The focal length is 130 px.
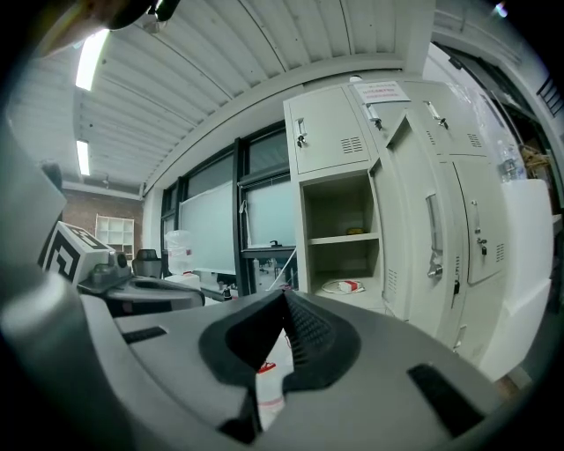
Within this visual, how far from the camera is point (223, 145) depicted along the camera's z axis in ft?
5.971

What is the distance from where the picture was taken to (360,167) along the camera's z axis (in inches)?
15.22

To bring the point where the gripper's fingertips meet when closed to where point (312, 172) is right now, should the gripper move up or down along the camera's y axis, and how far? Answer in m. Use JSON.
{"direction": "up", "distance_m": 0.245}

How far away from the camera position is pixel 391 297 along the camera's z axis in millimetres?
291

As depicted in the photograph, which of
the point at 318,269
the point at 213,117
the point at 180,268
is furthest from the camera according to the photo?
the point at 213,117

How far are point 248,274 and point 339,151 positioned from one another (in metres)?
1.576

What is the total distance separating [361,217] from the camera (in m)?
0.732

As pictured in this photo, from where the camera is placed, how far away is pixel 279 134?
1560 mm

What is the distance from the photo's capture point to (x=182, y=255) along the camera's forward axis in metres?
1.180

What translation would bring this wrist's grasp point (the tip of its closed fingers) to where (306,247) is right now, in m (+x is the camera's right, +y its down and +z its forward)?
(0.085, 0.023, 0.352)

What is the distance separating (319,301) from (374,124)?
23.41 inches

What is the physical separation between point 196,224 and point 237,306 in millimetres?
2452

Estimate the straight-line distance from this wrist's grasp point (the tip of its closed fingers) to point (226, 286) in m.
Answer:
1.975

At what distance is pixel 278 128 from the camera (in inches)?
60.63

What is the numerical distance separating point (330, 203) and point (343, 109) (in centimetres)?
52.6

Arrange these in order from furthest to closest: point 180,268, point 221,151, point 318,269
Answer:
1. point 221,151
2. point 180,268
3. point 318,269

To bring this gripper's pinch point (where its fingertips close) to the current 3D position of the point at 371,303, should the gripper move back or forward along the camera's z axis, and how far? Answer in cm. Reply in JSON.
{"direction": "forward", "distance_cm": 23.7}

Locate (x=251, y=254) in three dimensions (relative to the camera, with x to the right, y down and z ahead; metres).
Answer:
(-0.358, 0.320, 1.440)

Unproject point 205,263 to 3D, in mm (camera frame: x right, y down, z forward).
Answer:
(-1217, 601, 1867)

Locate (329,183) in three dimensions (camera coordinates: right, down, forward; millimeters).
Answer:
(178, -164, 496)

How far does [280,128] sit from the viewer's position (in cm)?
154.3

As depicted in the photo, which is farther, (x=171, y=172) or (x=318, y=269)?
(x=171, y=172)

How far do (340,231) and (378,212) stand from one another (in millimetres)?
436

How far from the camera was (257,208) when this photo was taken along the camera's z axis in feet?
4.954

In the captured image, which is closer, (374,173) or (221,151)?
(374,173)

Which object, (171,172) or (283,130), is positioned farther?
(171,172)

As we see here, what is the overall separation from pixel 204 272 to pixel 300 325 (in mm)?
2377
